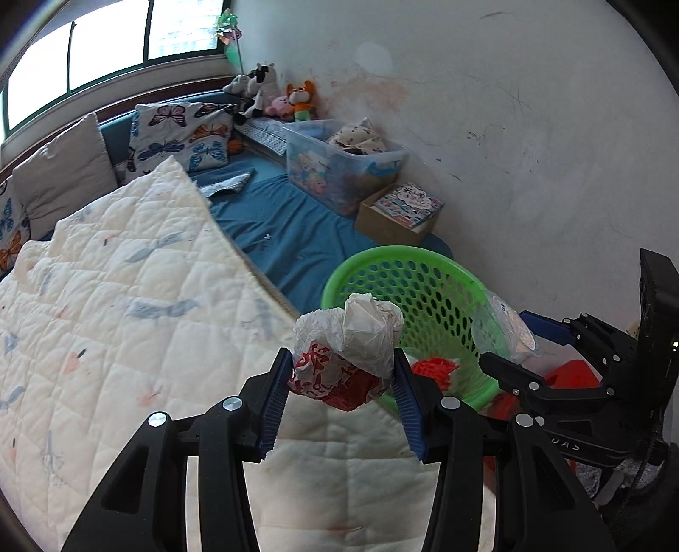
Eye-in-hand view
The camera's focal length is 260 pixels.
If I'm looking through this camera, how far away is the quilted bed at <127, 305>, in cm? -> 21.5 cm, roughly.
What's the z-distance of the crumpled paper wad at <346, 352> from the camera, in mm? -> Somewhere near 96 mm.
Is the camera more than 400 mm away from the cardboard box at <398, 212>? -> Yes.
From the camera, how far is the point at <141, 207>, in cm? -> Looks like 31.6 cm.
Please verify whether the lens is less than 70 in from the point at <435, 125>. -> Yes.
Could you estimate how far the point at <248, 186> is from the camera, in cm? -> Roughly 97.2 cm from the viewpoint.
